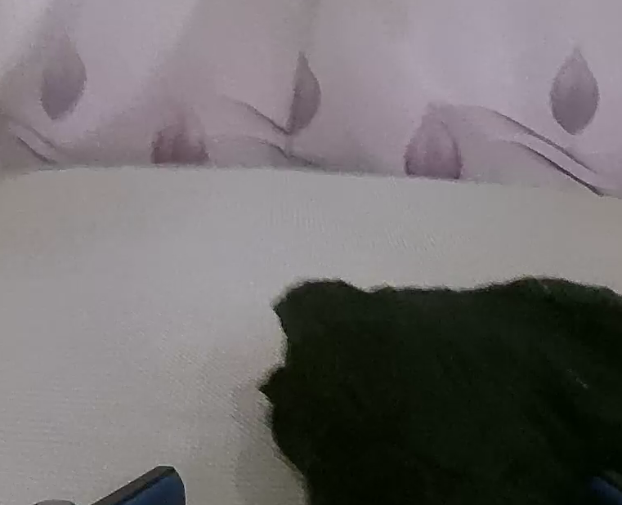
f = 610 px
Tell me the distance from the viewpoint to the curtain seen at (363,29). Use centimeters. ~54.5 centimeters
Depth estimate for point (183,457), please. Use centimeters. ~23.1 centimeters
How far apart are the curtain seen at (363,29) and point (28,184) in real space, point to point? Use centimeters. ~36.0 centimeters
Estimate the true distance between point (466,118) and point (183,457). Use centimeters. ~46.4 centimeters
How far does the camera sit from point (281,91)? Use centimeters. ~58.1 centimeters
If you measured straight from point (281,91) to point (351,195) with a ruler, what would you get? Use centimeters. ~12.9 centimeters
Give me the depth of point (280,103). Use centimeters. ~58.5 centimeters
